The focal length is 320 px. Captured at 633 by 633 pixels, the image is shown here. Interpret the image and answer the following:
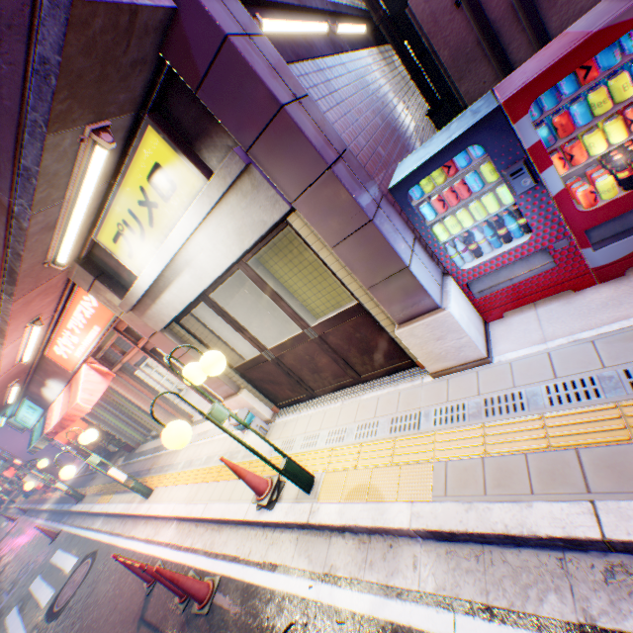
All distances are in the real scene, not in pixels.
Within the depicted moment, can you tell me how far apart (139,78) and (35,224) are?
1.75 metres

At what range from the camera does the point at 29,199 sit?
2.82 metres

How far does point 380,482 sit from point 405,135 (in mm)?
5453

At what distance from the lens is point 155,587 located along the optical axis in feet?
17.1

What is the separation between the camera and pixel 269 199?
3.05 m

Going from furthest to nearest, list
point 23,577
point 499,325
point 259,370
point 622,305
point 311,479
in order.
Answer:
point 23,577, point 259,370, point 311,479, point 499,325, point 622,305

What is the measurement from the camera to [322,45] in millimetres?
4176

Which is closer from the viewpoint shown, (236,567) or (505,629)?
(505,629)

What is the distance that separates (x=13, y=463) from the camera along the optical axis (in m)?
18.0

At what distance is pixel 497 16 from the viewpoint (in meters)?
5.20

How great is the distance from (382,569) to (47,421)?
12176mm

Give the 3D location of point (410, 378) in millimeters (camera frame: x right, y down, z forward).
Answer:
(1236, 809, 4141)

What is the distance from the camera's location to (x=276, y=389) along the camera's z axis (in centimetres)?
566

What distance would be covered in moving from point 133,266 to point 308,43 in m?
3.62

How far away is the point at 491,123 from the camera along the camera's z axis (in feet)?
8.66

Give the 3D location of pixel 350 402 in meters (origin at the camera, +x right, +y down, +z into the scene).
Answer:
(0.51, 1.28, 4.75)

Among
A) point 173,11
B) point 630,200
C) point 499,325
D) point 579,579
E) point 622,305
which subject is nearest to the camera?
point 579,579

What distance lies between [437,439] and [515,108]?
9.93ft

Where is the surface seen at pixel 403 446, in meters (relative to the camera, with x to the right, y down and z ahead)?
(0.95, 1.43, 3.49)

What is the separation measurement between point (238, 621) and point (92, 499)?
10971mm

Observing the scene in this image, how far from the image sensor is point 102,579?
6.82 metres

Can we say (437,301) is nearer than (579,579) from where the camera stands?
No
